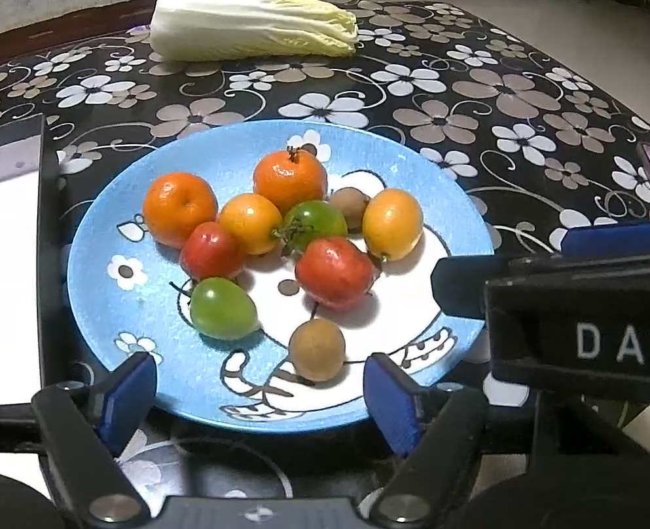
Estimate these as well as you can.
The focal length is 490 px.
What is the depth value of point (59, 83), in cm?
41.4 centimetres
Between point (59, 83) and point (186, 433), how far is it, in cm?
39.7 centimetres
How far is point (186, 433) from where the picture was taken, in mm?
187 millimetres
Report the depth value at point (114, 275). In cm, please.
22.5 centimetres
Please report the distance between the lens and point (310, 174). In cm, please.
25.8 centimetres
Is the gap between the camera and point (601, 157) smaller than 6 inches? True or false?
False
